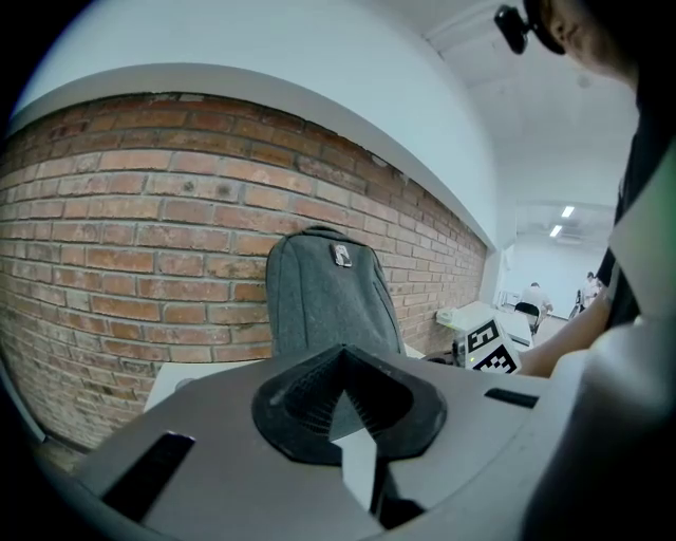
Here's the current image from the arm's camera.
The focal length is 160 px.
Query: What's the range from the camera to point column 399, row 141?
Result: Roughly 35.9 centimetres.
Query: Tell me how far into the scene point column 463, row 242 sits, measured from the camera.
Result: Roughly 102.7 centimetres.
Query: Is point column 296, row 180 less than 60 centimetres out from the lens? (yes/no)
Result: Yes.
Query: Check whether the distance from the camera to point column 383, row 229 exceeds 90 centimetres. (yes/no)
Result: No.
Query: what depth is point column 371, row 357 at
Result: About 8.6 centimetres from the camera.
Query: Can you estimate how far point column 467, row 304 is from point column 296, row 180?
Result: About 182.0 centimetres apart.
